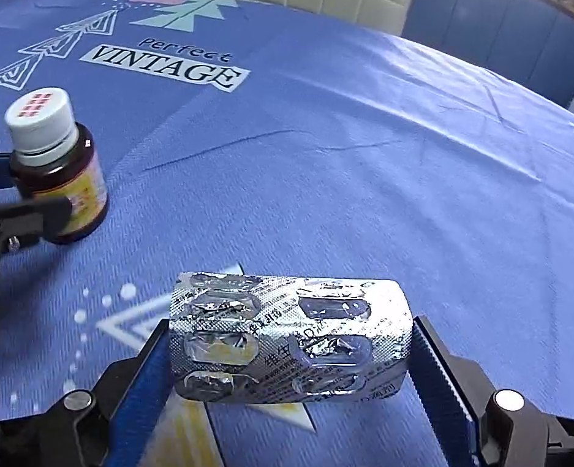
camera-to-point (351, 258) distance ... 182 millimeters
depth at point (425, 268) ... 182 millimeters
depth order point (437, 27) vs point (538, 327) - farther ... Point (437, 27)
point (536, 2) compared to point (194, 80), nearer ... Point (194, 80)
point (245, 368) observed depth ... 106 millimeters
